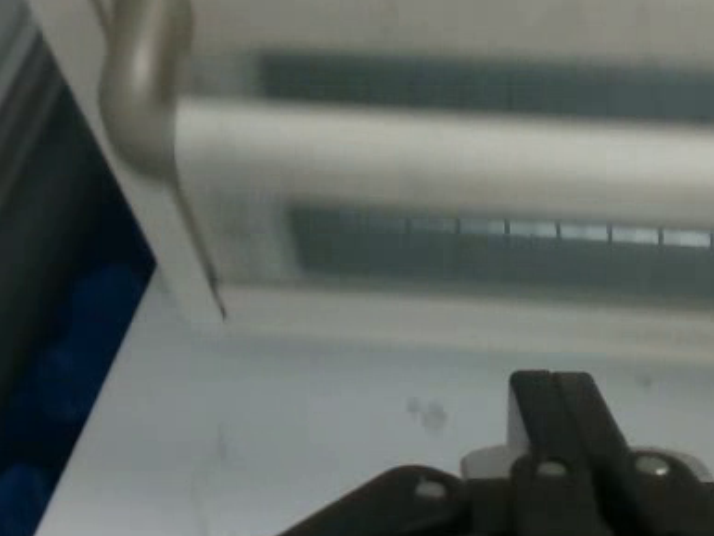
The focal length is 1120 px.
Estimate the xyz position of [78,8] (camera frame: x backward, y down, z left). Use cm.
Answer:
(-29.4, -6.8, 7.3)

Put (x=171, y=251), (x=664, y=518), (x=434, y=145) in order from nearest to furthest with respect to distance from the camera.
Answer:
(x=664, y=518) → (x=434, y=145) → (x=171, y=251)

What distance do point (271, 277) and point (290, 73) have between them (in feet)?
0.599

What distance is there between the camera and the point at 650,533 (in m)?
0.123

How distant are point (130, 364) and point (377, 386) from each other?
123 mm

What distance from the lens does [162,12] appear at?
27.8 centimetres

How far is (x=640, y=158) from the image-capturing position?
0.259 metres

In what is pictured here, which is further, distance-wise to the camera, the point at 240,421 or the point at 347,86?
the point at 240,421

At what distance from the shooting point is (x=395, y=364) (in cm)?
53.0

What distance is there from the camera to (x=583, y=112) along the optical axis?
1.024 feet

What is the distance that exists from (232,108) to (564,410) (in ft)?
0.449

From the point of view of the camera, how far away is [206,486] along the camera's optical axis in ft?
1.672

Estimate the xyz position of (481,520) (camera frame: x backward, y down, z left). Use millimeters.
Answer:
(-133, 30, -15)

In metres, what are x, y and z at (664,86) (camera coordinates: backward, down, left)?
(-0.301, -0.049, -0.083)

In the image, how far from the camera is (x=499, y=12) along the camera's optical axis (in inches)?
11.12

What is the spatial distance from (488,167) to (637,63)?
6.3cm

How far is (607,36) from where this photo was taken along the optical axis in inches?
11.27

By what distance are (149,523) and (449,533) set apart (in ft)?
1.304

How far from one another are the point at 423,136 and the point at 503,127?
2.0cm

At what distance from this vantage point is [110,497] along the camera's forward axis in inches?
20.26

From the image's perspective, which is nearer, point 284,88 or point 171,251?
point 284,88

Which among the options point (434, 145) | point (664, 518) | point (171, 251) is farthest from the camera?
point (171, 251)

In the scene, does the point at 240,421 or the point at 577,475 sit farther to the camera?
the point at 240,421
